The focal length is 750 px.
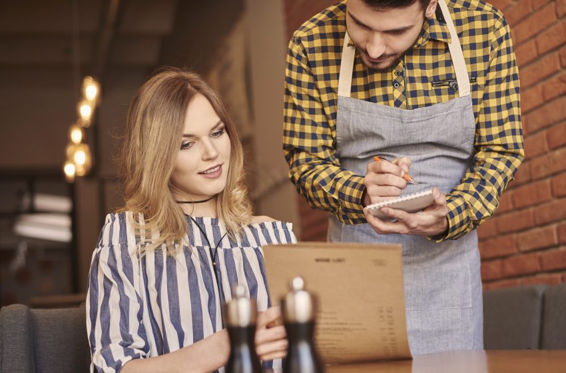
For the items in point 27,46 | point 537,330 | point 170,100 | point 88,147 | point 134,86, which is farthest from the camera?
point 134,86

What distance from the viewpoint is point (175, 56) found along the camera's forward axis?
25.9 ft

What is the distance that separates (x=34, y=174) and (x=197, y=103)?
25.0ft

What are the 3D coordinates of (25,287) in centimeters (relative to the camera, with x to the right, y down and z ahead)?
(-360, 141, 1045)

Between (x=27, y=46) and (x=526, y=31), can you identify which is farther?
(x=27, y=46)

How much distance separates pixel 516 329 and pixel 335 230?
995 millimetres

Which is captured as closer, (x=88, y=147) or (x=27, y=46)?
(x=88, y=147)

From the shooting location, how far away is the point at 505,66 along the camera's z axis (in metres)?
1.93

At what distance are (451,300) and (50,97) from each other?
7.93 metres

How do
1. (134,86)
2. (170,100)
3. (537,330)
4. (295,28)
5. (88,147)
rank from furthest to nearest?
(134,86) → (88,147) → (295,28) → (537,330) → (170,100)

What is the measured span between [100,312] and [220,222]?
427 millimetres

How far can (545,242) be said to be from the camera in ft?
9.09

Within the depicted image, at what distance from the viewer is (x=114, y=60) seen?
28.1ft

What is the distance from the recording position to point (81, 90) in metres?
8.91

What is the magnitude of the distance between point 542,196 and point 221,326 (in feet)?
5.26

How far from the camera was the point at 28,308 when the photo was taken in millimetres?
1861

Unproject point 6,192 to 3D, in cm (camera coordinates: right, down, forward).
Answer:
(-373, 8, 1006)

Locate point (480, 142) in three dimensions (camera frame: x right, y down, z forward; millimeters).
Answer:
(512, -113, 1938)

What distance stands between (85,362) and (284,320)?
47.1 inches

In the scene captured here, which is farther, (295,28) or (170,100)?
(295,28)

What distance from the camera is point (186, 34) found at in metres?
7.60

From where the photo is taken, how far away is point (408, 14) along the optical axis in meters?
1.76

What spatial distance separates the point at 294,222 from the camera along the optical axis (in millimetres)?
5164
